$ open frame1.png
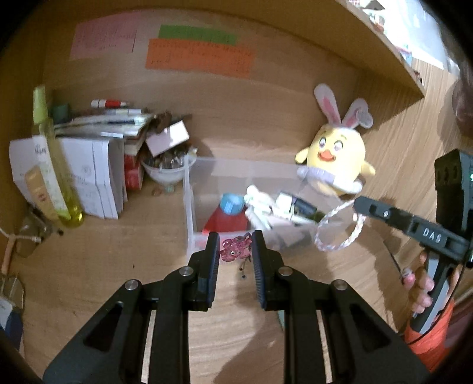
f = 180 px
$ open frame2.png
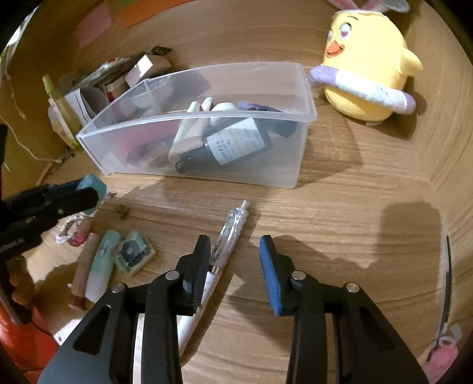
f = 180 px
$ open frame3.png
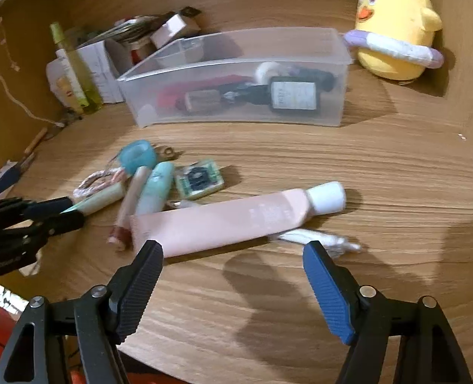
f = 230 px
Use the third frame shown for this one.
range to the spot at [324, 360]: 3.7 in
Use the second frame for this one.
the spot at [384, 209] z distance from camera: 4.9 in
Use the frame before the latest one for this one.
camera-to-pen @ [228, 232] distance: 5.2 in
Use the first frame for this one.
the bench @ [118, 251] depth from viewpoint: 8.1 in
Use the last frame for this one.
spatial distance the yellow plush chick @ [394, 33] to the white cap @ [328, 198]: 9.9 in
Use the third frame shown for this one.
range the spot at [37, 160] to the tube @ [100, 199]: 11.9 in
